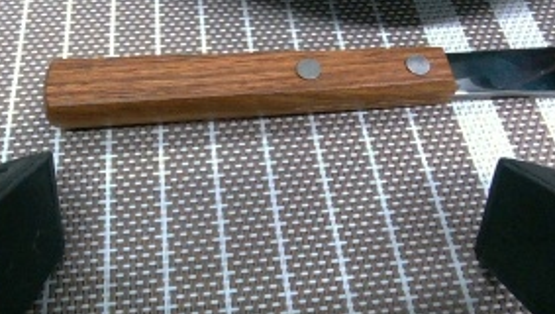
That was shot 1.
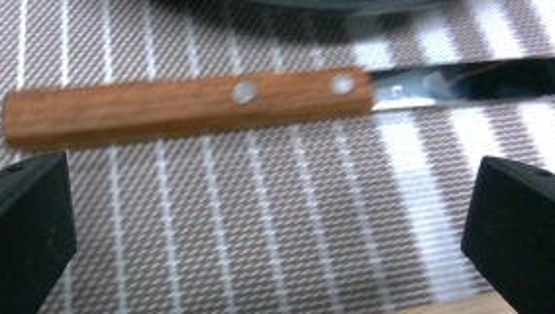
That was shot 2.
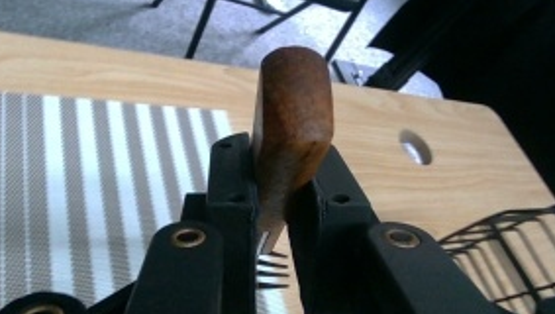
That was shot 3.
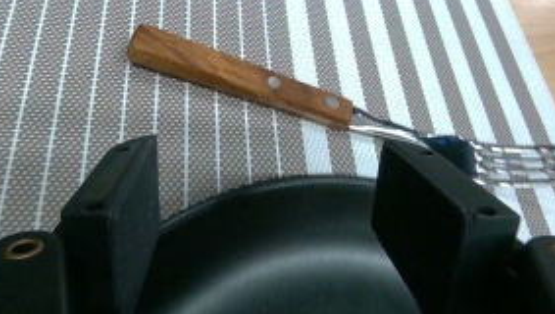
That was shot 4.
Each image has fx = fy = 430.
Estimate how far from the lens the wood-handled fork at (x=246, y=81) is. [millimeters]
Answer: 179 mm.
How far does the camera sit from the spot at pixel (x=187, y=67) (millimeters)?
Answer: 173 mm.
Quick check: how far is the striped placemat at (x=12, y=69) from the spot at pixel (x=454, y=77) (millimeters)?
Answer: 211 mm.
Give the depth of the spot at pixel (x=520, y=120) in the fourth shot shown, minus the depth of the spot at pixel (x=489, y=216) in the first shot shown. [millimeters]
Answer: 146 mm.
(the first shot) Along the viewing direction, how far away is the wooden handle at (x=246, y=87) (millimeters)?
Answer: 100 mm.
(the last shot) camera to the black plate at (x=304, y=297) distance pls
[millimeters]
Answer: 145 mm.
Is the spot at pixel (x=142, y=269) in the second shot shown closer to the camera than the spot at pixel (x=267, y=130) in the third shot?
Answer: No.
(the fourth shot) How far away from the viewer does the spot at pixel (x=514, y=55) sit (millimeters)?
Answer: 258 mm.
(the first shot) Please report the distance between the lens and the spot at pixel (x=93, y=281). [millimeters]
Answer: 87 mm.
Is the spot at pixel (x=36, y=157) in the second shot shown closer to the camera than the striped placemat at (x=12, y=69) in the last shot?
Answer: Yes.
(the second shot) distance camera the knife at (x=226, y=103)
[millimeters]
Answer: 111 mm.
